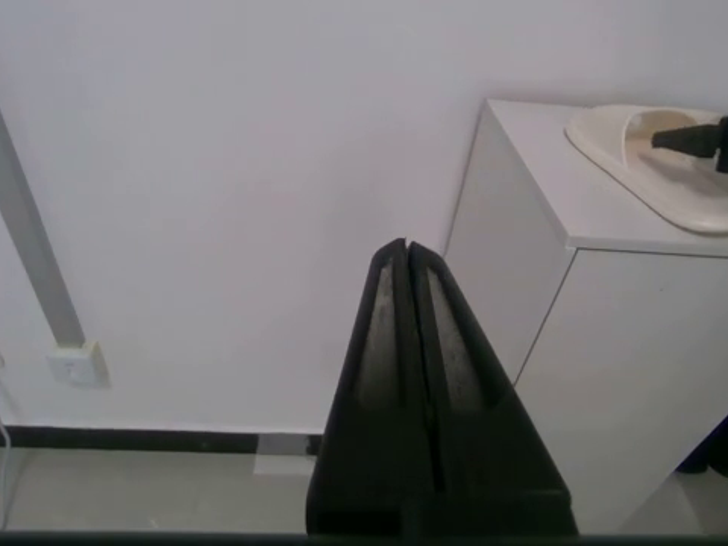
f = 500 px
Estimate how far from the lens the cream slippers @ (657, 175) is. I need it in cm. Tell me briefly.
The camera is separated from the cream slippers @ (657, 175) by 47 cm.
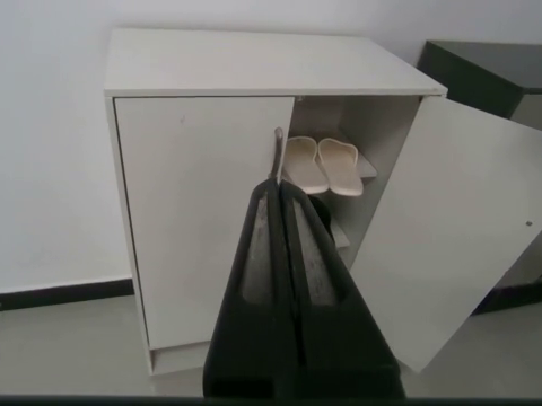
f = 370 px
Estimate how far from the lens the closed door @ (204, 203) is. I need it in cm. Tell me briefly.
The camera is separated from the closed door @ (204, 203) by 67 cm.
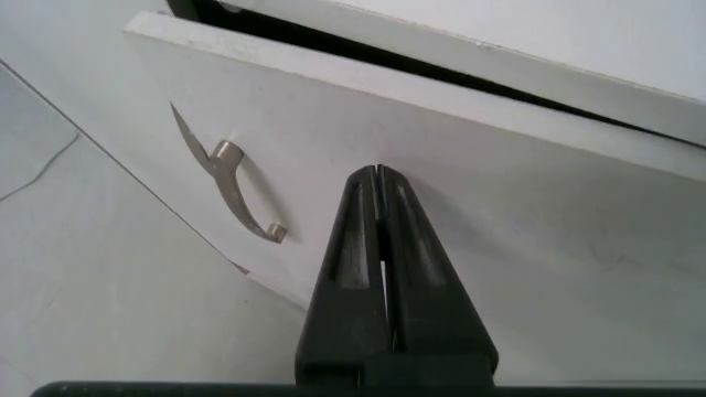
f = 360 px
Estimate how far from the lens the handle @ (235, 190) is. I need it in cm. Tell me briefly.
The camera is separated from the handle @ (235, 190) by 19 cm.
